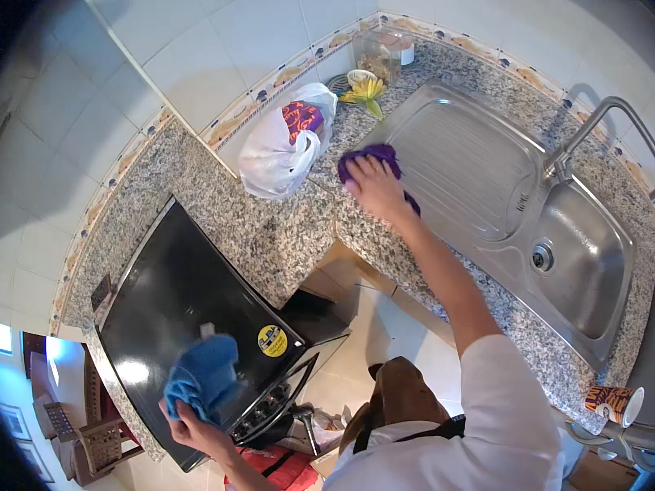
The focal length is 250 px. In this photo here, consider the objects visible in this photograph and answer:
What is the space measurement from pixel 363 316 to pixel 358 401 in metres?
0.474

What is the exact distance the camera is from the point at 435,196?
49.6 cm

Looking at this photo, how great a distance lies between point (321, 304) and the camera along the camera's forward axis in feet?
3.862

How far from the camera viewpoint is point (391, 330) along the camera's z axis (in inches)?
46.14

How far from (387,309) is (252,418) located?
848 millimetres

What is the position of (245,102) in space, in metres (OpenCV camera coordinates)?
(-0.183, -0.307, 0.459)

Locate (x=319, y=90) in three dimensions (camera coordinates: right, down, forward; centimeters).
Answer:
(-2.2, -30.7, 43.0)

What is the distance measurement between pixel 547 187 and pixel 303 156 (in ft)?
1.923

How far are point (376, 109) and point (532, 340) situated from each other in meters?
0.646

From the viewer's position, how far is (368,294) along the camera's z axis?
4.068 ft

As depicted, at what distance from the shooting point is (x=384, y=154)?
49.7cm

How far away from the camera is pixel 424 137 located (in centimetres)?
54.1

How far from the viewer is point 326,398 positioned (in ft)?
3.718

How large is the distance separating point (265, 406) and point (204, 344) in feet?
1.008

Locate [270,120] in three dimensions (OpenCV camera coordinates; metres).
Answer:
(-0.117, -0.245, 0.445)

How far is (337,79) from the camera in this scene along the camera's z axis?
1.958 ft

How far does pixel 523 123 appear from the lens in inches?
19.01

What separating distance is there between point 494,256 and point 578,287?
392mm
